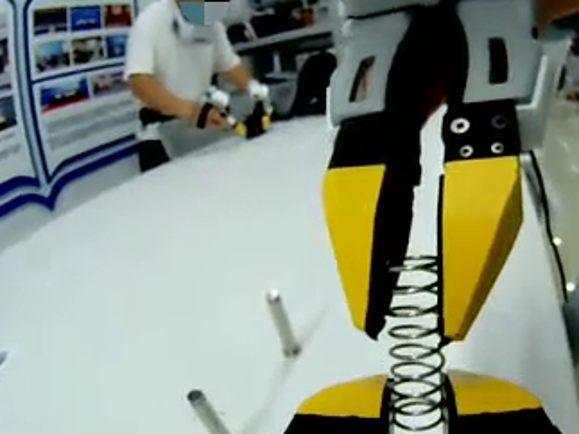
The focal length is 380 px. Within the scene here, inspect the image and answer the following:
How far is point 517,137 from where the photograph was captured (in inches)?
3.44

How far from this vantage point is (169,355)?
0.34 metres

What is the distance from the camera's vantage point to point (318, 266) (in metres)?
0.44

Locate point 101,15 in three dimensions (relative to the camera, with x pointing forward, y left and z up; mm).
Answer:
(2109, 1394, 1279)

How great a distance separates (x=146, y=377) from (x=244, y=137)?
134.2cm

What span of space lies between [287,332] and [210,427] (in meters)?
0.11

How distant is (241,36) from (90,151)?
1233 millimetres

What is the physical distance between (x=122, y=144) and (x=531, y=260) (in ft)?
8.55

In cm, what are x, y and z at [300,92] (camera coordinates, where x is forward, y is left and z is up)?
(226.3, -4.2, 75.9)

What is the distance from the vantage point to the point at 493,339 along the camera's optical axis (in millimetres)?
255

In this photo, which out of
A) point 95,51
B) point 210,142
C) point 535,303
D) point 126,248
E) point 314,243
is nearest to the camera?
point 535,303

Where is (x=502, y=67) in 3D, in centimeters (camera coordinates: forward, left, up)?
(10.4, -6.8, 5.1)

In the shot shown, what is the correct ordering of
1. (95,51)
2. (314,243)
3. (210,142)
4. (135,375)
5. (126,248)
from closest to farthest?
1. (135,375)
2. (314,243)
3. (126,248)
4. (210,142)
5. (95,51)

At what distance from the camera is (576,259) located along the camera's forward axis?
1436 mm

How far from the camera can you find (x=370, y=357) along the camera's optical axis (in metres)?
0.28

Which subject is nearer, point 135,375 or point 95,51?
point 135,375

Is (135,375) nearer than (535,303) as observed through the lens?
No

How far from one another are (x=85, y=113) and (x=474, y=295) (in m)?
2.59

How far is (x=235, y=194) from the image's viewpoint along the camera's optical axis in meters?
0.79

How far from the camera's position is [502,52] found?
0.347 feet

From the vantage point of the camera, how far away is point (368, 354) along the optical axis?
0.937 feet

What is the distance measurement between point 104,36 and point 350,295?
274.8 centimetres

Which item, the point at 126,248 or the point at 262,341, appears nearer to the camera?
the point at 262,341
